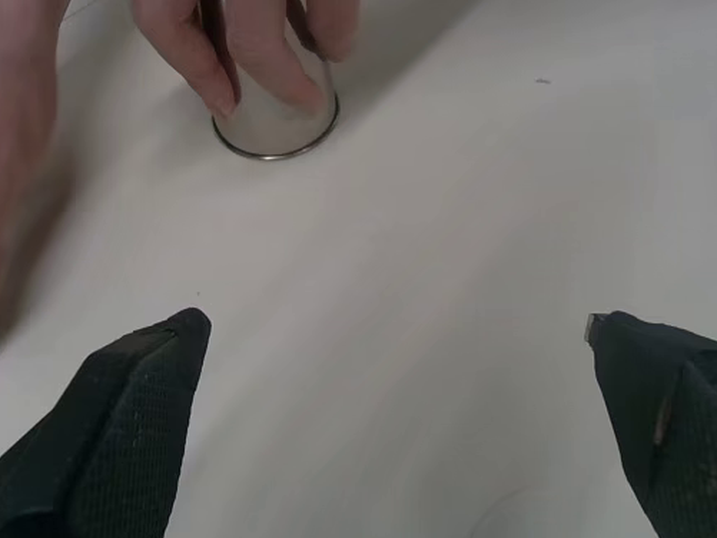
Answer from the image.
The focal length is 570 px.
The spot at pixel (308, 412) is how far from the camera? Judging by eye, the spot at pixel (308, 412) is 18.5 cm from the camera.
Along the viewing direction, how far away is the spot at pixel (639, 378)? The camera sees the spot at pixel (639, 378) at a depth of 8.3 cm.
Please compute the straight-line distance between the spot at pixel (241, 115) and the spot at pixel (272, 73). Measured point to point, the spot at pixel (241, 115) and the spot at pixel (272, 73) are 3.3 cm apart.
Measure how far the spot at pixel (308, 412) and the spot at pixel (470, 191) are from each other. Between the spot at pixel (308, 412) and the spot at pixel (470, 191), the distance is 10.6 cm.
